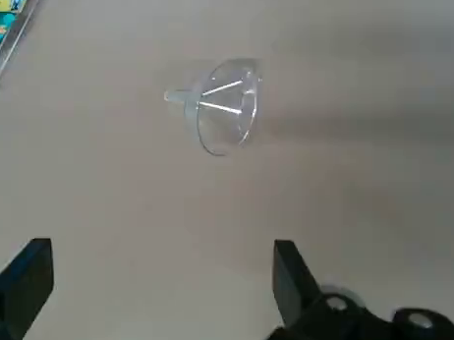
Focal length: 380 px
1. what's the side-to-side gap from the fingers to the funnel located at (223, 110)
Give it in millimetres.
52 millimetres to the right
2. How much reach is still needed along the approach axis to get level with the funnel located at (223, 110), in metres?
0.346 metres
